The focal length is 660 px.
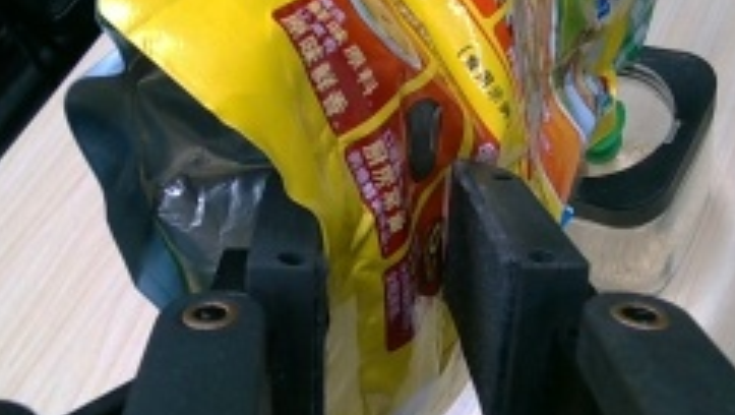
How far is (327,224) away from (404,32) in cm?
3.3

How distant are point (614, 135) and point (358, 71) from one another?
0.166 m

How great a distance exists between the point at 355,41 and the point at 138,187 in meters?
0.039

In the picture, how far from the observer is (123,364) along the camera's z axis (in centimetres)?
38.3

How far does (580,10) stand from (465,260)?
0.106 meters

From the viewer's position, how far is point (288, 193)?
89 millimetres

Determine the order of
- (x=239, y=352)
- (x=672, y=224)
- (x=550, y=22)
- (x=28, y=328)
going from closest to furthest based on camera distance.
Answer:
(x=239, y=352), (x=550, y=22), (x=672, y=224), (x=28, y=328)

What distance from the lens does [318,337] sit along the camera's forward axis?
0.081 m

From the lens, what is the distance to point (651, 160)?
23.6cm

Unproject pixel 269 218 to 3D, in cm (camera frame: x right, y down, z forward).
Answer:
(-1.3, 0.1, 8.9)

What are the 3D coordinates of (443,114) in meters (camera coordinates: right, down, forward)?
(0.012, -0.015, 0.105)

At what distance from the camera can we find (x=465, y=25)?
0.109m

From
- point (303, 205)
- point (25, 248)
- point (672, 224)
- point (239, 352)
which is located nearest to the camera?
point (239, 352)

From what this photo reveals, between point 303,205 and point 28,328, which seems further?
point 28,328

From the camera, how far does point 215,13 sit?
0.087 m

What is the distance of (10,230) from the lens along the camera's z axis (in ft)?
1.621

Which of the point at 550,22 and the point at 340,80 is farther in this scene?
the point at 550,22

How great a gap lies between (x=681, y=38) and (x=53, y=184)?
442mm

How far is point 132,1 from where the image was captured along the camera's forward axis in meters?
0.085

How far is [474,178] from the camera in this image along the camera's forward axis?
0.100m

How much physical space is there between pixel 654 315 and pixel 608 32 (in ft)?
0.447

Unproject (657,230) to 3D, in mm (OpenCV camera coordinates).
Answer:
(107, 9, 248)
